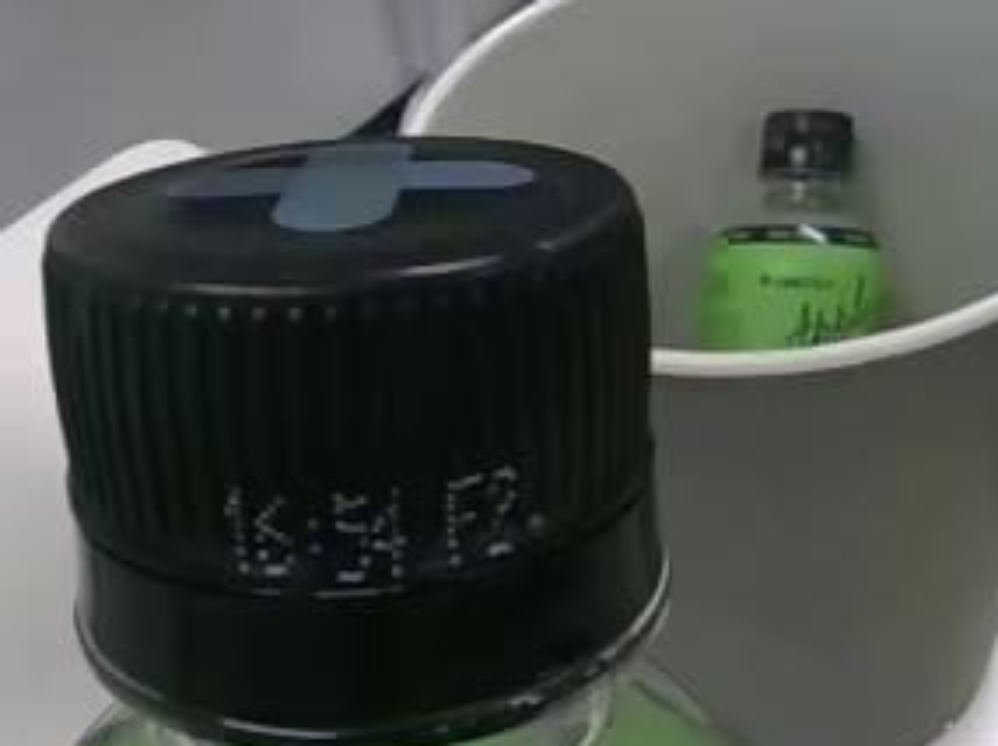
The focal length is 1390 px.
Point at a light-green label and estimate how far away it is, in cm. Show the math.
Position in the image: (754, 281)
Endpoints: (705, 287), (884, 287)
Apparent span = 884 - 705 = 179 px
Actual span ≈ 5.8 cm
Depth = focal length × actual span / apparent span = 1390 × 5.8 / 179 = 45.0 cm
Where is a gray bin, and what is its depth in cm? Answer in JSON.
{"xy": [849, 555], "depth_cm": 38.0}
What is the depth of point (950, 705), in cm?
48.3
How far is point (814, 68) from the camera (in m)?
0.468
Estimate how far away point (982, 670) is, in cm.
48.5
